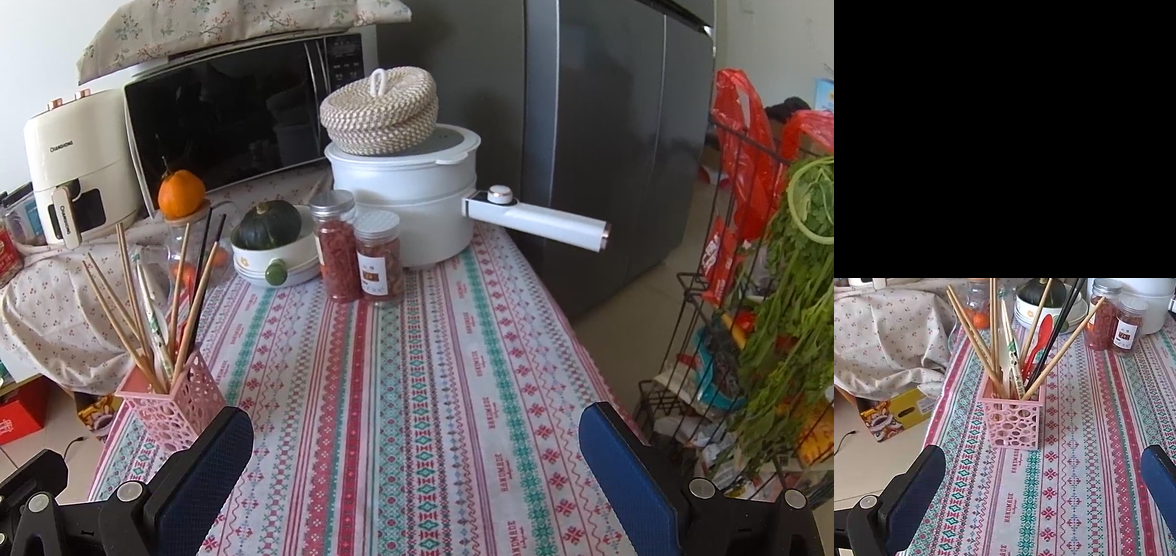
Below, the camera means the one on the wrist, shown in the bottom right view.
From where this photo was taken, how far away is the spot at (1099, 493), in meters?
0.307
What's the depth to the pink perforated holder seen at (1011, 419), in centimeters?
31.9
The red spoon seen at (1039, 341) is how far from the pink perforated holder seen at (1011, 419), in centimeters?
10.5
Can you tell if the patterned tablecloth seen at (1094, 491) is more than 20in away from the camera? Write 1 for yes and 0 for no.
0
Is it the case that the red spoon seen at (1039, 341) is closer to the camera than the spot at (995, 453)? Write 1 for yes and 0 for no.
1
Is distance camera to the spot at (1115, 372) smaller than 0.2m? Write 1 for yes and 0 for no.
0
